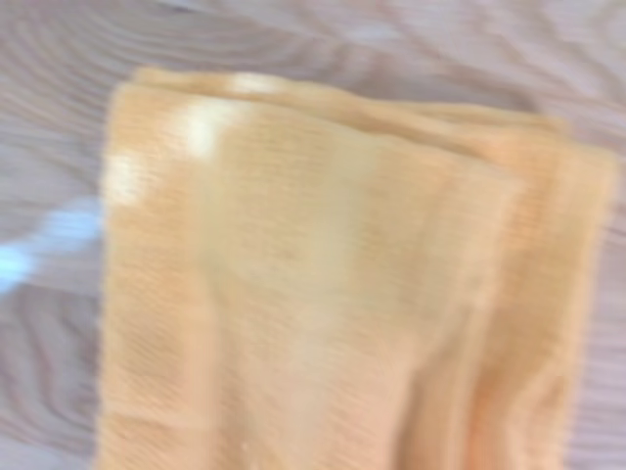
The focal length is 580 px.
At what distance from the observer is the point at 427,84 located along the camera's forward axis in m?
0.212

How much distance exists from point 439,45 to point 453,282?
8.5 cm

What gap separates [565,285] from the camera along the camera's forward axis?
0.207 metres

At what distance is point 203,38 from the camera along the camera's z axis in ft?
0.679

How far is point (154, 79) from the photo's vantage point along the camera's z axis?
204 millimetres

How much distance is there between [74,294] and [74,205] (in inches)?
1.19

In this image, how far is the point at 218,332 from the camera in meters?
0.195

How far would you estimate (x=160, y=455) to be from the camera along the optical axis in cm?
19.2

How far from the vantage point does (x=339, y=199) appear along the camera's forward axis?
0.200 m

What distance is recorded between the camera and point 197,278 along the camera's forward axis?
196 mm

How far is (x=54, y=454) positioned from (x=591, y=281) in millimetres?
195

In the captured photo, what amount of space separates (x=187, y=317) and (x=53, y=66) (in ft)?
0.322

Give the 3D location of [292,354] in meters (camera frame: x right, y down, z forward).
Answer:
(-0.009, 0.038, 0.192)

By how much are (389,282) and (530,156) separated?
67 mm

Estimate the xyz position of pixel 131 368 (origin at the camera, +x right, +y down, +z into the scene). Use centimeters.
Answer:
(-6.2, 4.3, 19.4)

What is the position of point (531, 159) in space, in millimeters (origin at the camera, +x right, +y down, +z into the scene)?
(74, -28, 208)

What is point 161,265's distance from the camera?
19.6 cm

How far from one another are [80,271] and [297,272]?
0.074m
